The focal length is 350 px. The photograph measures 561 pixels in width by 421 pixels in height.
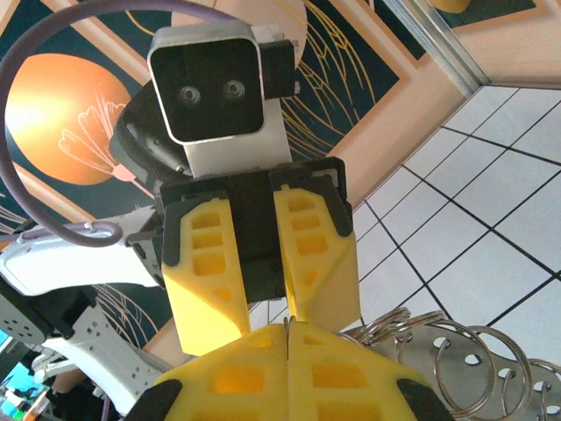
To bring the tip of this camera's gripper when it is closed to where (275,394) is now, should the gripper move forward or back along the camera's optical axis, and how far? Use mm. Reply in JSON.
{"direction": "back", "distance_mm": 34}

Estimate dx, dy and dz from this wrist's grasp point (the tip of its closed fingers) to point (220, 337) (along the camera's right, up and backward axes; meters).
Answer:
(-0.021, -0.004, -0.014)

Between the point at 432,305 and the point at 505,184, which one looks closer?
the point at 432,305

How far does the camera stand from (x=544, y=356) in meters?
0.278

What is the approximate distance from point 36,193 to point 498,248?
867 millimetres

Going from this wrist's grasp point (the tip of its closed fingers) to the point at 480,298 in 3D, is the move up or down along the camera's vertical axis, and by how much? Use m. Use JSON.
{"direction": "down", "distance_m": 0.053}

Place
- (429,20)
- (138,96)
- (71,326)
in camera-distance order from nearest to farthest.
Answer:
(138,96), (71,326), (429,20)

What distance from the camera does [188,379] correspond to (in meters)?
0.064

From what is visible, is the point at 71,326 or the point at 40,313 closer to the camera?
the point at 40,313

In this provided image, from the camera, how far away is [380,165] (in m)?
0.743

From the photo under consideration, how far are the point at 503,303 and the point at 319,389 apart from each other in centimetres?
35.0

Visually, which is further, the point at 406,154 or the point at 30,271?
the point at 406,154

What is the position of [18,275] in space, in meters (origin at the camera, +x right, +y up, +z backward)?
(-0.263, -0.062, -0.345)

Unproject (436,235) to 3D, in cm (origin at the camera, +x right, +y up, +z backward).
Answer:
(21.4, -2.9, -47.2)

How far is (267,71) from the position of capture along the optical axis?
14.5cm

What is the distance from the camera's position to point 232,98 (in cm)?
14.9

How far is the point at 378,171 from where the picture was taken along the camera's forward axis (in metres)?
0.745

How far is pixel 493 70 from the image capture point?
609mm

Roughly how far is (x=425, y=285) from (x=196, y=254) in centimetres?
38.2

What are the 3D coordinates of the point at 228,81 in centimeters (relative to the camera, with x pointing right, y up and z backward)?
(-2.2, 5.5, -14.4)

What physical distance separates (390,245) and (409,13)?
423mm

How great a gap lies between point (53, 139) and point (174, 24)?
1.134 ft

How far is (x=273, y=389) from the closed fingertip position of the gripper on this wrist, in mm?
33

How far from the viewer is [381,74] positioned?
67.8 cm

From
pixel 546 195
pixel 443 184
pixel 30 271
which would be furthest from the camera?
pixel 443 184

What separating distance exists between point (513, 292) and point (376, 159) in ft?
1.476

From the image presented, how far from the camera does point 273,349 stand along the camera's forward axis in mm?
75
